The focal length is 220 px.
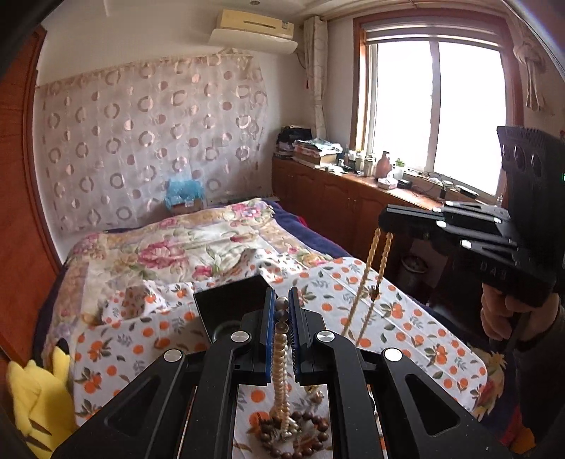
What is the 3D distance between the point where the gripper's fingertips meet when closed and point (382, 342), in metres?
0.300

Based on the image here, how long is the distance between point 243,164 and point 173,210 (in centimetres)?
84.5

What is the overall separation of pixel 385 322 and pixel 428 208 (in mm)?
1038

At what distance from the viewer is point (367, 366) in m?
0.066

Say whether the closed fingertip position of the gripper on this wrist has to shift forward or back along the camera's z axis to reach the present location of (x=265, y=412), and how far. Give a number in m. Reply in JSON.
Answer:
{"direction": "forward", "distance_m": 0.091}

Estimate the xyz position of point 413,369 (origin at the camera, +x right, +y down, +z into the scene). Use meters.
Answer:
(0.045, 0.044, 0.054)

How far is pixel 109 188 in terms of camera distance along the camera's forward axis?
144.6cm

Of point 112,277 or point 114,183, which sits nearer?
point 112,277

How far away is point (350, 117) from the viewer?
1749 millimetres

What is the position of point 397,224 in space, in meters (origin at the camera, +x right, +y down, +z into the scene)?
(0.086, -0.011, 0.145)

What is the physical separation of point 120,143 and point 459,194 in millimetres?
2670

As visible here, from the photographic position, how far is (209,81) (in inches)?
59.99

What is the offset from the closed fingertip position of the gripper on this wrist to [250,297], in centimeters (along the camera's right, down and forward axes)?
(-5.8, 7.1, 26.3)

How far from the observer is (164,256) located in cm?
97.7

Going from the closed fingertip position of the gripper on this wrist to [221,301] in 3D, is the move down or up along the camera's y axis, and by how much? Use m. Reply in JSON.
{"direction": "down", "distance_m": 0.074}

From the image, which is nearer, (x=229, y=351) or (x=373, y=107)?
(x=229, y=351)

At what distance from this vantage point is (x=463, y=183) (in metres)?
1.141

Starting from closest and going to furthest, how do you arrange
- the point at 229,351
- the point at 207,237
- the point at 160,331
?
the point at 229,351, the point at 160,331, the point at 207,237

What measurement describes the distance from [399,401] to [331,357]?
3.1cm

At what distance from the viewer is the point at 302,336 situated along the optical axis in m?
0.080

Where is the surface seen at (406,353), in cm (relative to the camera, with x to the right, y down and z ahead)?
(21.9, 19.9, 29.8)

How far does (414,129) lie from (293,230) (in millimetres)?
1370

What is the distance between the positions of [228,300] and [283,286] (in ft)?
0.406

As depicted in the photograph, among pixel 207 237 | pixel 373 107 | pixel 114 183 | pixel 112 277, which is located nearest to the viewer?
pixel 112 277

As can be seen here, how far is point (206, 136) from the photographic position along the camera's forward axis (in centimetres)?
178.5

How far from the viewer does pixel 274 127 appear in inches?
82.76

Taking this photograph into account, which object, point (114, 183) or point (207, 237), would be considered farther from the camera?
point (114, 183)
